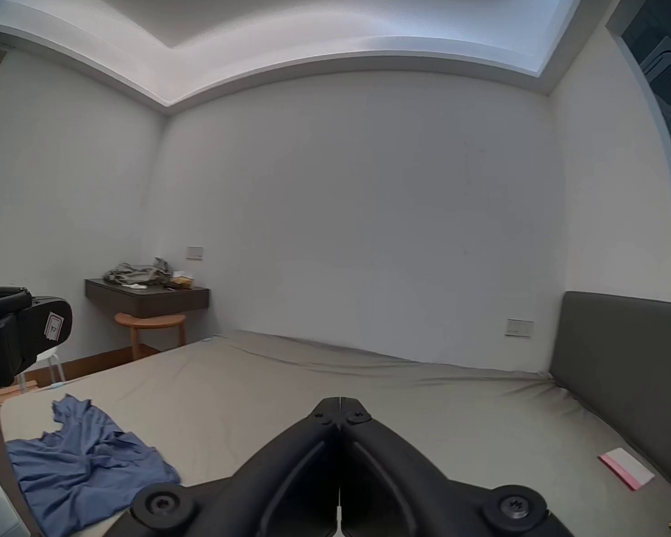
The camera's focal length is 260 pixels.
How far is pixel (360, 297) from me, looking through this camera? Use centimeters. I'd estimate 141.4cm.
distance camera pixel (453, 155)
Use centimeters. It's 130.1cm away.
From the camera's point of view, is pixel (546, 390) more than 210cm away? No.
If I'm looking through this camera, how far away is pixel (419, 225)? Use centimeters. It's 134.4cm away.
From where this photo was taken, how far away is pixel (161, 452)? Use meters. About 0.414m.
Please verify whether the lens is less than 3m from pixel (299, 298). Yes.
